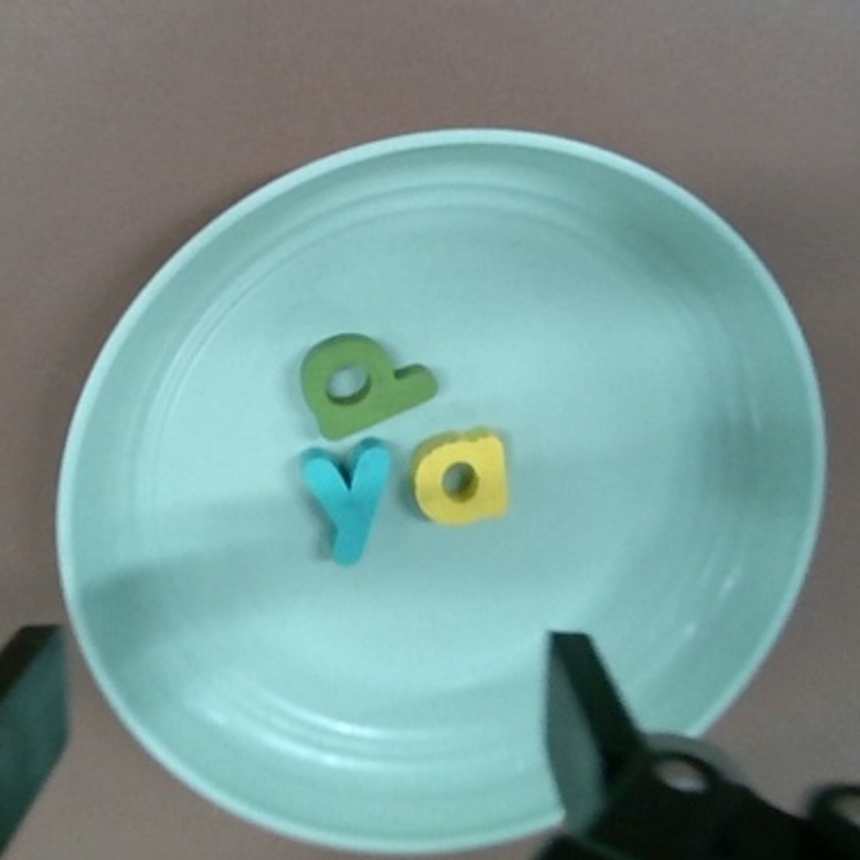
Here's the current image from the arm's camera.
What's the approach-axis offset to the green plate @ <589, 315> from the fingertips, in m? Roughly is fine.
around 0.08 meters

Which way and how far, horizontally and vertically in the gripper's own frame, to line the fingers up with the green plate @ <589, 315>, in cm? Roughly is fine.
7 centimeters to the right / 6 centimeters up

